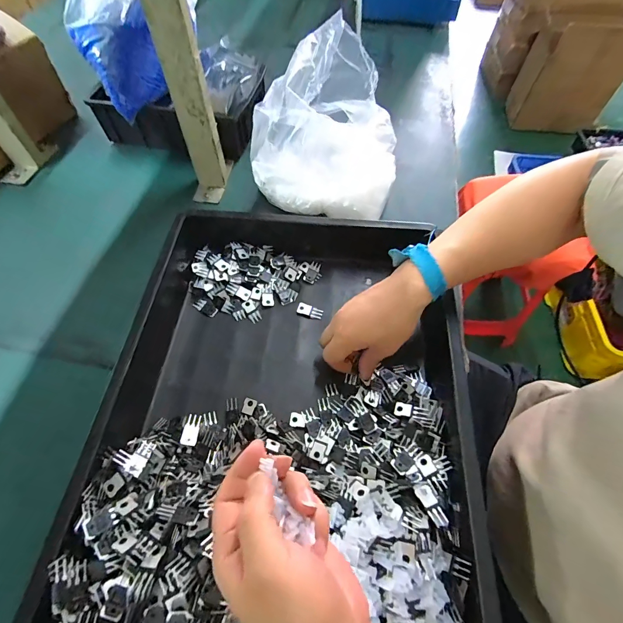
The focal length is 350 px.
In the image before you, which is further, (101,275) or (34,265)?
(34,265)

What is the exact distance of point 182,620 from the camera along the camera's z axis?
0.264m

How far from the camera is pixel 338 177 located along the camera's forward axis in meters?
0.508

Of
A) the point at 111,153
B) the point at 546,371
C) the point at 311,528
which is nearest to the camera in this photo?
the point at 311,528

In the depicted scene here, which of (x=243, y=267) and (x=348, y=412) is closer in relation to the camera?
(x=348, y=412)

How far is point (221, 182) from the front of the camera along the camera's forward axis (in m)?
0.621

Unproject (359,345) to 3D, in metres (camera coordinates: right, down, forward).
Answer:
(0.051, 0.036, 0.372)

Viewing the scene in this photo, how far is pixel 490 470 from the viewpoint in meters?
0.443

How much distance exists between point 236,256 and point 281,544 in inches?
14.70

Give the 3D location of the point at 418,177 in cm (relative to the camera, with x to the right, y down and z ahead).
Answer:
(19.2, -24.0, 63.0)

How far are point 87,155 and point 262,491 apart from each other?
30.36 inches

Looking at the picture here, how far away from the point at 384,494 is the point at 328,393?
0.431ft

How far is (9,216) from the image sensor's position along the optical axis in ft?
2.003

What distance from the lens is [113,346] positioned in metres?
0.467

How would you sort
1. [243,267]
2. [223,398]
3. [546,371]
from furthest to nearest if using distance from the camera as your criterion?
[546,371]
[243,267]
[223,398]

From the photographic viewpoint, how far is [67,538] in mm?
297

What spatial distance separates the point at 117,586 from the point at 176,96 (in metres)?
0.576

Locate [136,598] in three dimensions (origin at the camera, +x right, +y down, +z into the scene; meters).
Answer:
(-0.134, 0.219, 0.267)

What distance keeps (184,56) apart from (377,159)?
295 mm

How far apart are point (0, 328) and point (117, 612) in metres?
0.417

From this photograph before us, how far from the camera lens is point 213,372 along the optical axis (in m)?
0.442

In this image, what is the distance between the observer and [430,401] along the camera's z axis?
1.297 ft

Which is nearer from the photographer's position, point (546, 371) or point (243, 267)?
point (243, 267)
